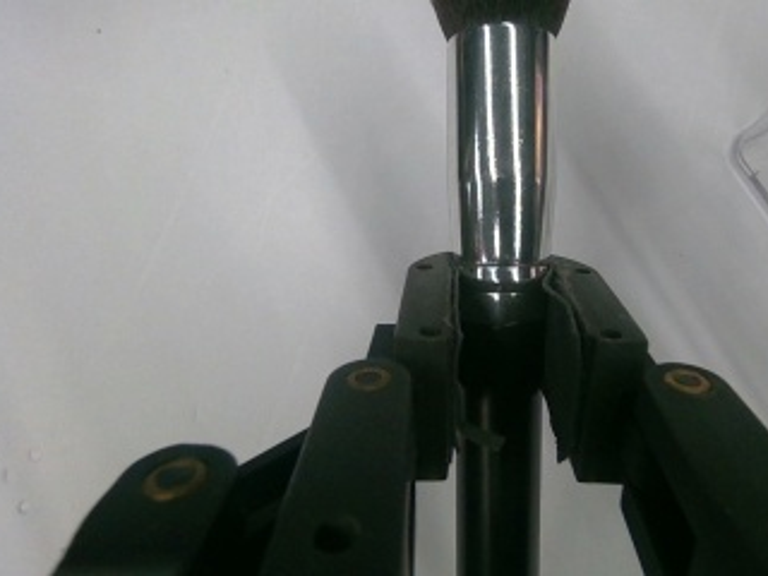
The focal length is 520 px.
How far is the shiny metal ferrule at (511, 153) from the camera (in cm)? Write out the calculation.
Physical size ≈ 1.9 cm
Edge pixels: (450, 153), (548, 153)
Size in pixels = 548 − 450 = 98 px
Distance from the camera = focal length × physical size ÷ size in pixels = 520 × 1.9 ÷ 98 = 10.1 cm
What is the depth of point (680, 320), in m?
0.155
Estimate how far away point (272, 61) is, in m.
0.173
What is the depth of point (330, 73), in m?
0.171
